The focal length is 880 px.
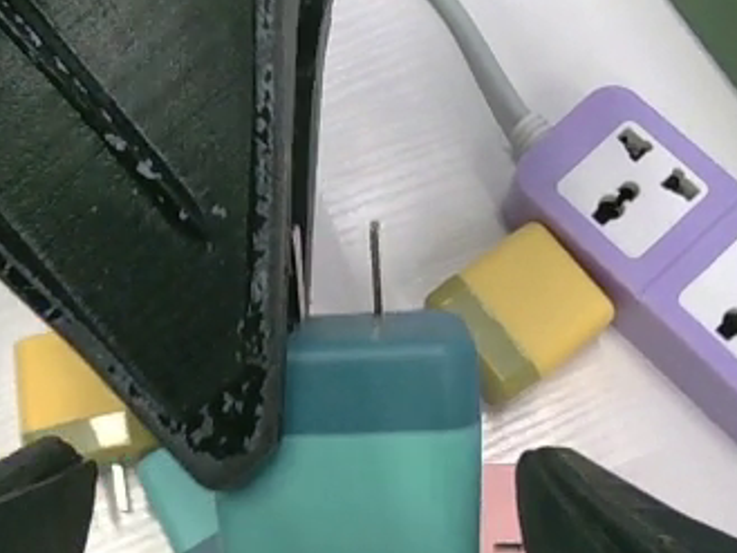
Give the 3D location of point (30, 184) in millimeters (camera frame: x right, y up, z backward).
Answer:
(-45, 12, -115)

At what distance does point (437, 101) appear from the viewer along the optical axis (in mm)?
320

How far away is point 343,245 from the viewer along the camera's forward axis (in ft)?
1.000

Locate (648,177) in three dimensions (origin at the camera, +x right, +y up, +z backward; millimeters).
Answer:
(85, 29, -275)

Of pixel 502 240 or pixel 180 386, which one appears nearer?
pixel 180 386

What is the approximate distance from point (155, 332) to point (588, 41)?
0.822 ft

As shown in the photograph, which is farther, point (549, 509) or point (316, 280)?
point (316, 280)

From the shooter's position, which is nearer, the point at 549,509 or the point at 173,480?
the point at 549,509

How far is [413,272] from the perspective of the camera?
30.1 cm

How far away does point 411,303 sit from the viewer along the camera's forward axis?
297 mm

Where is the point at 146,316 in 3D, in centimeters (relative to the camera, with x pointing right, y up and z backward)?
(-3.0, -0.5, -11.6)

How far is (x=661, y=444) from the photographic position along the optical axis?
0.279 meters

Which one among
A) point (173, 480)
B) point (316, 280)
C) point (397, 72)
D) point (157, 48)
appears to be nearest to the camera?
point (157, 48)

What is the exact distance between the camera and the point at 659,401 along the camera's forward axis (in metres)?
0.284

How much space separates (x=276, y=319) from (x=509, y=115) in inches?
8.40

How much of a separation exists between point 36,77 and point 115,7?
1.3cm

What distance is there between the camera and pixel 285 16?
0.109 m

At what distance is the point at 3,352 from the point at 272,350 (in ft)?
0.708

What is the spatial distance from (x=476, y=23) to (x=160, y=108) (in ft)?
0.772

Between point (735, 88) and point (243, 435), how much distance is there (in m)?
0.259

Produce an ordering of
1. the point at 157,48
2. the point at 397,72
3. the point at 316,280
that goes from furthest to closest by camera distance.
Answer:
the point at 397,72 → the point at 316,280 → the point at 157,48

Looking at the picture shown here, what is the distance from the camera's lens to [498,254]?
10.83 inches

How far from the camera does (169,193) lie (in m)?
0.114
